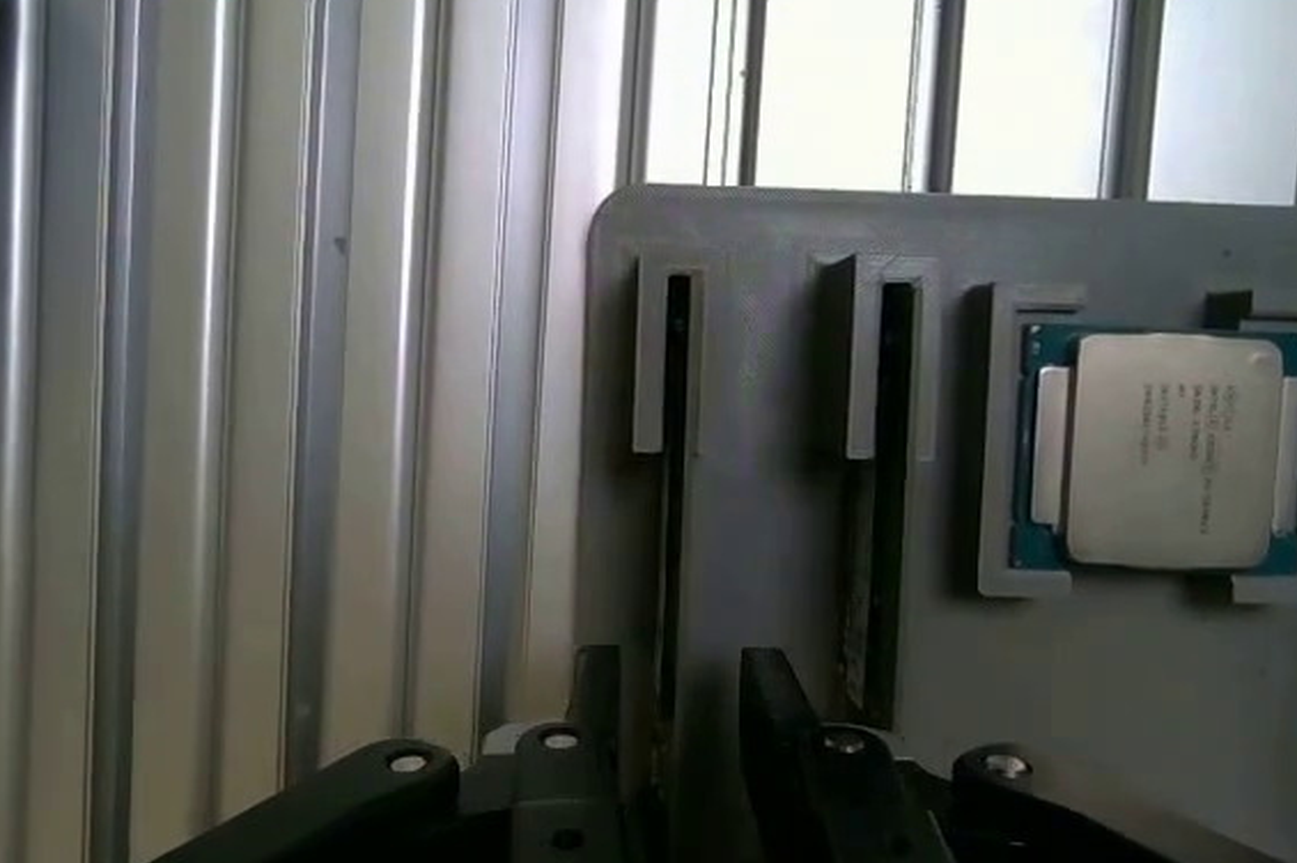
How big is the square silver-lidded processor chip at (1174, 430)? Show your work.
Actual size: about 4.2 cm
Endpoints: (1165, 567), (1181, 336)
Size in the image = sqrt((1181 - 1165)^2 + (567 - 336)^2) = 232 px
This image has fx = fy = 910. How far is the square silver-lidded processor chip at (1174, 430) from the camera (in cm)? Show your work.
Distance = focal length * actual size / size in the image = 910 * 4.2 / 232 = 16.5 cm
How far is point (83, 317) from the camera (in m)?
0.184
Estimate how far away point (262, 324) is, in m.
0.185
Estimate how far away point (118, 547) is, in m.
0.187
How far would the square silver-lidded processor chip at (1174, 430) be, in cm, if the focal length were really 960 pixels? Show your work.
Distance = focal length * actual size / size in the image = 960 * 4.2 / 232 = 17.4 cm
